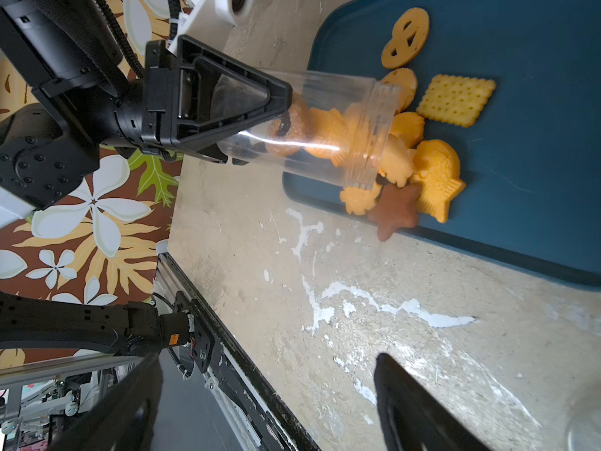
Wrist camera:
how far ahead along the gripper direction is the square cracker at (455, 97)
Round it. 16cm
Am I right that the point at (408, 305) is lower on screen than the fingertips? no
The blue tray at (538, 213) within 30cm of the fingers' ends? yes
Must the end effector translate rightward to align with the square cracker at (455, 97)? yes
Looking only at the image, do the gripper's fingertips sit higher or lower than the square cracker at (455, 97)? lower
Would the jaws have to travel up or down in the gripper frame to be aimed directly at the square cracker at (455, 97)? up
